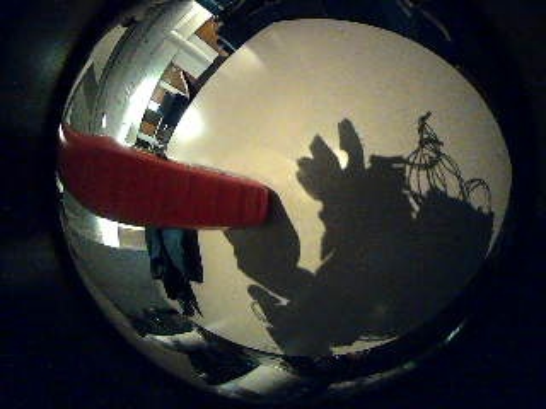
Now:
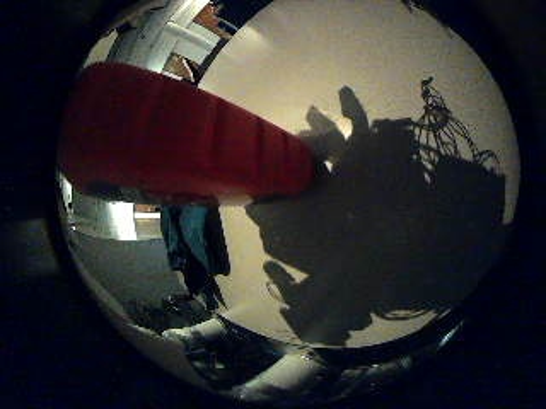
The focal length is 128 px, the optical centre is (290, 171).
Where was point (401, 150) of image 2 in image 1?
moved
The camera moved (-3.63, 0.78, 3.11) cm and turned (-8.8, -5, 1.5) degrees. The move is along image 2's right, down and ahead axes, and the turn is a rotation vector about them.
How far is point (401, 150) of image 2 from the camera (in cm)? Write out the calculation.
In image 1: it moved, so can't triangulate
Estimated depth: about 7.0 cm
